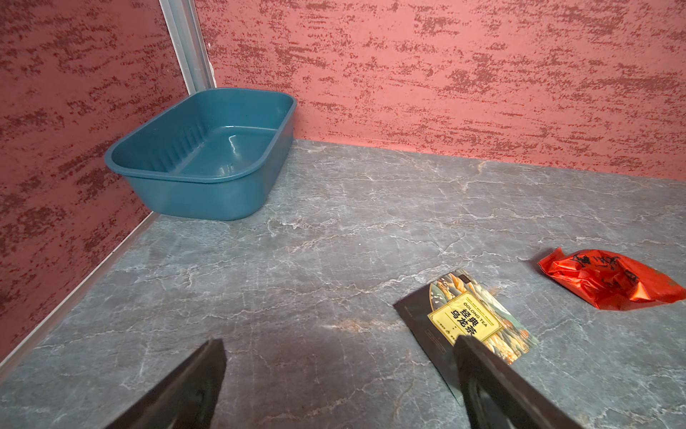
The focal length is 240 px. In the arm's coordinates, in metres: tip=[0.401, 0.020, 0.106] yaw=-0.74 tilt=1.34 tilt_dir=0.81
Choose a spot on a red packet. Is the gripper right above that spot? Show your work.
Red packet: pixel (608, 278)
Where the gripper would land: (331, 416)
Error right in the image ~ 0.243 m
Error up in the image ~ 0.087 m
Image right, in the arm's axes = (cos(yaw), sin(yaw)) = (cos(-0.74), sin(-0.74)) = (0.738, -0.674)
Image up, in the arm's axes = (-sin(yaw), cos(yaw)) = (0.674, 0.738)
Move = error right * image right + error up * image up = 0.243 * (0.738, -0.674) + 0.087 * (0.674, 0.738) = (0.238, -0.100) m
New position = tip + move = (0.401, 0.020) + (0.238, -0.100) = (0.639, -0.080) m
Distance to move = sqrt(0.238**2 + (-0.100)**2) = 0.258 m
Lined up (within 0.02 m)? 0.258 >= 0.02, so no
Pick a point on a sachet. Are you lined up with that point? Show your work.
Sachet: pixel (468, 316)
Where the gripper would land: (331, 416)
Error right in the image ~ 0.118 m
Error up in the image ~ 0.064 m
Image right, in the arm's axes = (cos(yaw), sin(yaw)) = (cos(-0.74), sin(-0.74)) = (0.738, -0.674)
Image up, in the arm's axes = (-sin(yaw), cos(yaw)) = (0.674, 0.738)
Move = error right * image right + error up * image up = 0.118 * (0.738, -0.674) + 0.064 * (0.674, 0.738) = (0.130, -0.032) m
New position = tip + move = (0.401, 0.020) + (0.130, -0.032) = (0.531, -0.012) m
Distance to move = sqrt(0.130**2 + (-0.032)**2) = 0.134 m
Lined up (within 0.02 m)? 0.134 >= 0.02, so no
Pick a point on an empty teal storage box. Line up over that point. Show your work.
Empty teal storage box: pixel (200, 197)
Where the gripper would land: (331, 416)
Error right in the image ~ -0.137 m
Error up in the image ~ 0.158 m
Image right, in the arm's axes = (cos(yaw), sin(yaw)) = (cos(-0.74), sin(-0.74)) = (0.738, -0.674)
Image up, in the arm's axes = (-sin(yaw), cos(yaw)) = (0.674, 0.738)
Move = error right * image right + error up * image up = -0.137 * (0.738, -0.674) + 0.158 * (0.674, 0.738) = (0.005, 0.209) m
New position = tip + move = (0.401, 0.020) + (0.005, 0.209) = (0.406, 0.229) m
Distance to move = sqrt(0.005**2 + 0.209**2) = 0.209 m
Lined up to begin with (within 0.02 m)? 0.209 >= 0.02, so no
